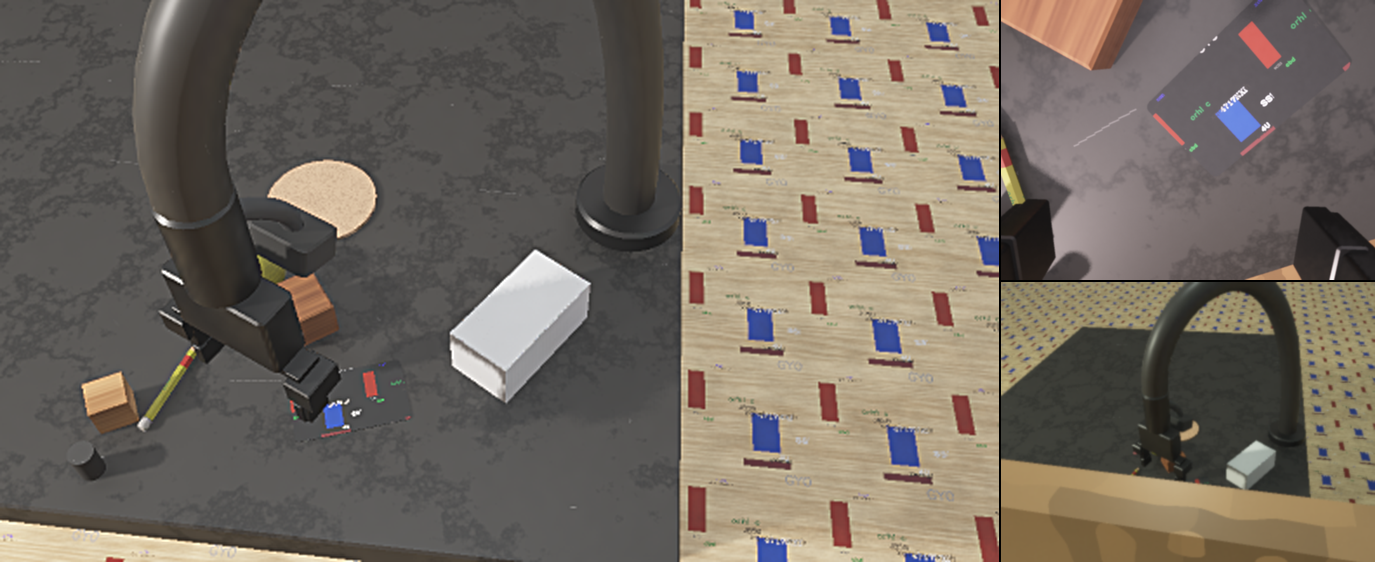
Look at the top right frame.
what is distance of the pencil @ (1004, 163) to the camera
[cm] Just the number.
13.9
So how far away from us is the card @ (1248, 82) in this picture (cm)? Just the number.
13.6
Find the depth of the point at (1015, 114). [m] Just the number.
0.138
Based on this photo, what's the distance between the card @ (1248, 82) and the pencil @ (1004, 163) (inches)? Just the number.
5.2
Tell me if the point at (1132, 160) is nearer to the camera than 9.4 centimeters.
No
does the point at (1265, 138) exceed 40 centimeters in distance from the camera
No
